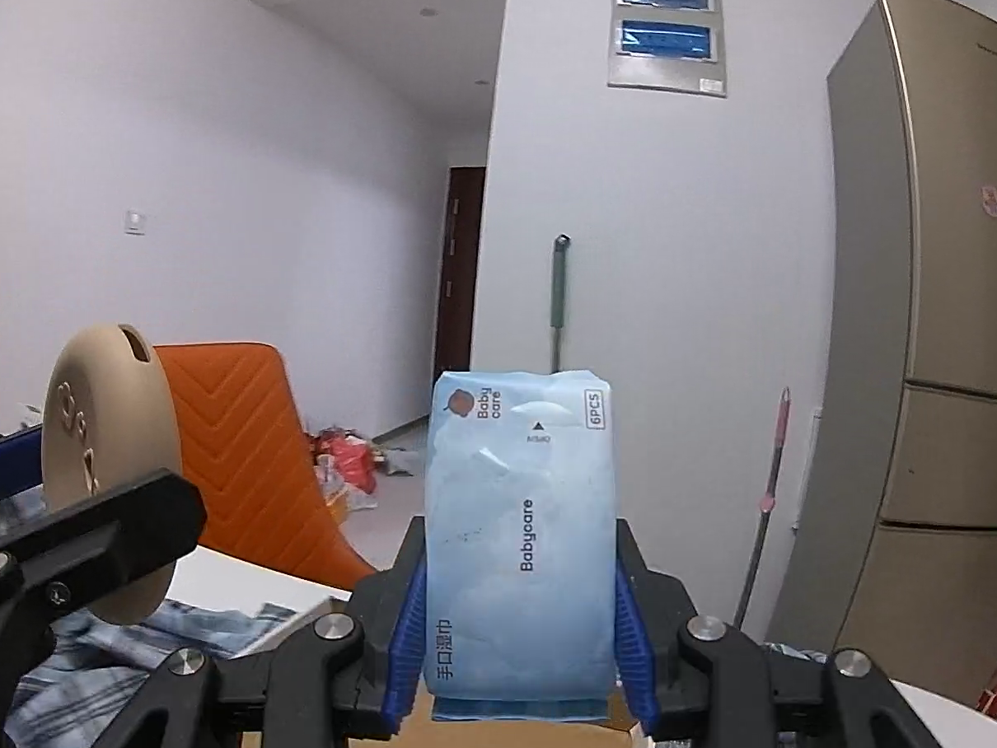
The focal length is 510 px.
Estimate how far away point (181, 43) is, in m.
1.282
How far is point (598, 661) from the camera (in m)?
0.093
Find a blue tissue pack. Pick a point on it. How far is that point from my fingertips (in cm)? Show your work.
Where the fingertips would meet: pixel (516, 541), depth ≈ 12.9 cm
Blue tissue pack: pixel (521, 459), depth ≈ 10.8 cm
Forward = object depth − fingertip depth = 10.8 − 12.9 = -2.1 cm
Right of the fingertips ≈ 0.1 cm
Down from the fingertips ≈ -2.4 cm
Total distance = √(forward² + right² + down²) = √((-2.1)² + 0.1² + (-2.4)²) = 3.2 cm
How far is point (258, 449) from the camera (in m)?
0.871
